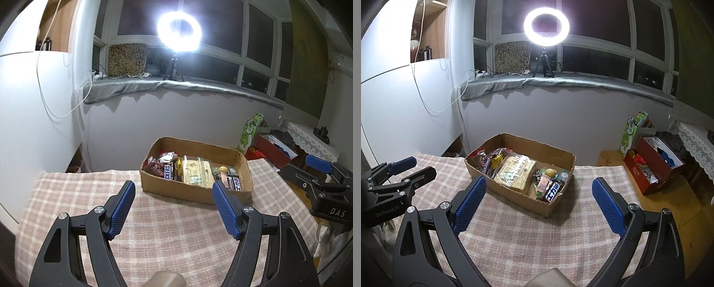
distance the small yellow ball at pixel (550, 171) to the surface at (620, 154): 28.3 inches
viewer distance to the large yellow-green cracker pack at pixel (517, 173): 12.3 inches
camera depth of the red box at pixel (652, 168): 21.1 inches
additional distance the small yellow ball at pixel (550, 171) beyond the shallow cardboard box at pixel (515, 199): 2.8 inches
line length the shallow cardboard box at pixel (515, 199) to the green carton at pixel (633, 132): 30.0 inches
